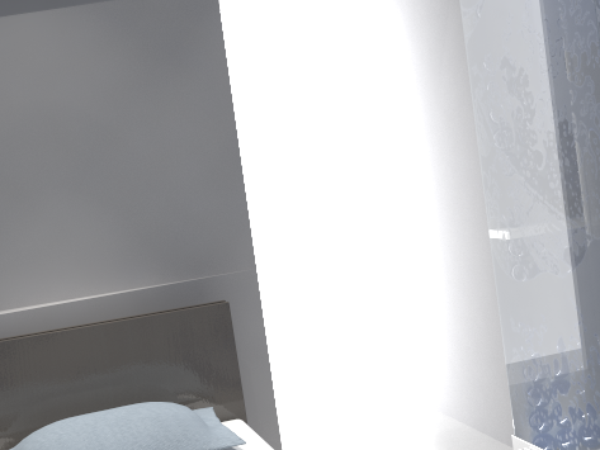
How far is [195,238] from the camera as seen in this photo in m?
4.12

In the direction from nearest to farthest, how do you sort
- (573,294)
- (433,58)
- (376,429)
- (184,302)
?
(573,294)
(184,302)
(433,58)
(376,429)

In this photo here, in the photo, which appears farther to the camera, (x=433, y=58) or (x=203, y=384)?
(x=433, y=58)

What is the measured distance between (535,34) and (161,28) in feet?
4.36

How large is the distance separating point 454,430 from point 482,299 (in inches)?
26.9

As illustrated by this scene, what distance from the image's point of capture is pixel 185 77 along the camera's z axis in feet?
13.4

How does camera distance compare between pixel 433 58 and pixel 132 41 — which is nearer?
pixel 132 41

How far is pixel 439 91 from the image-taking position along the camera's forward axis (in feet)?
15.5

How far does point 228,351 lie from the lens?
12.9ft

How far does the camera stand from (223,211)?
4.15 m

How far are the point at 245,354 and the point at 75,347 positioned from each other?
2.20ft

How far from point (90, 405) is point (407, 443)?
1596 mm

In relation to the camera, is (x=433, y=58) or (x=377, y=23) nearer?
(x=433, y=58)

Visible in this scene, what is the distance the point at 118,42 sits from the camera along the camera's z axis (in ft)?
13.2

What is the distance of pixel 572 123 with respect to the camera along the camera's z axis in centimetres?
364

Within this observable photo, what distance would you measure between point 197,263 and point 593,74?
1.57 meters

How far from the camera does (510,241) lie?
4.23 m

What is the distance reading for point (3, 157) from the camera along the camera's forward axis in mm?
3938

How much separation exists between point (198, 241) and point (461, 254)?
1235mm

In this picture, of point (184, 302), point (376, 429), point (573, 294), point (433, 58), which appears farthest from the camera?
point (376, 429)

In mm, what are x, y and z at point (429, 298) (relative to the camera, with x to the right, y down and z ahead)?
(601, 342, 5208)

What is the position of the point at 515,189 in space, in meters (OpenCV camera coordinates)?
(0.79, -0.13, 4.12)

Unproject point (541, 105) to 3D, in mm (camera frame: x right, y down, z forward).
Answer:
(825, -408, 3834)
